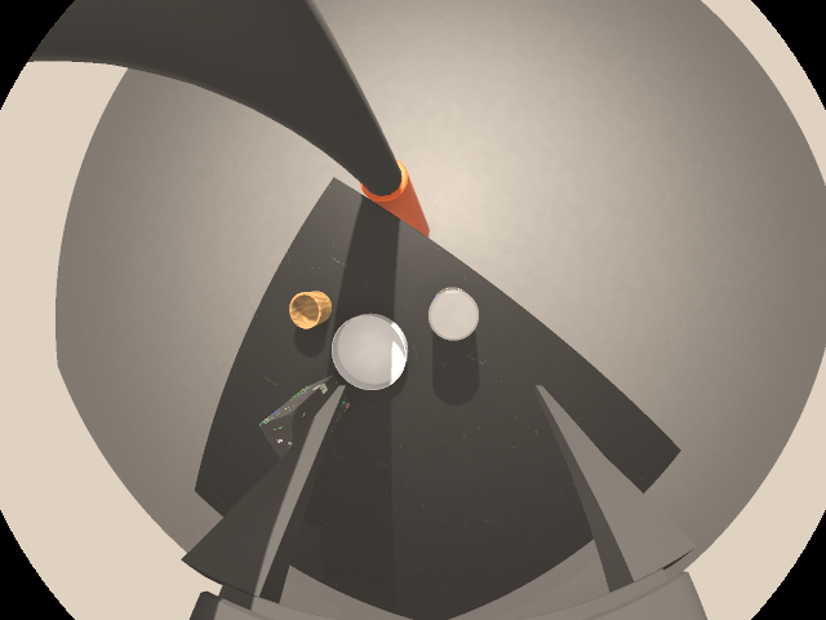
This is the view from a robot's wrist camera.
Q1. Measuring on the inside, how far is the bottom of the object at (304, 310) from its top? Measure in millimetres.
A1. 51

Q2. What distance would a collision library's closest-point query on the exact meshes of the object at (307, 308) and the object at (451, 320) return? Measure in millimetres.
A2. 193

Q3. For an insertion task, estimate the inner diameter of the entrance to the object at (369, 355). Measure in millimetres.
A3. 139

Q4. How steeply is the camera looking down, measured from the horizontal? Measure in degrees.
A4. 80

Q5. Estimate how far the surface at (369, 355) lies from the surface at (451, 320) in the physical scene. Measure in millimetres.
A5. 204

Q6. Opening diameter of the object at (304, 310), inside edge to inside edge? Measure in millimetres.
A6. 58

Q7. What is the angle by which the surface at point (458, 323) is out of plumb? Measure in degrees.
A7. 90

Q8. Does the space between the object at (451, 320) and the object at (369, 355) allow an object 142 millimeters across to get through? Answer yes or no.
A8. No.

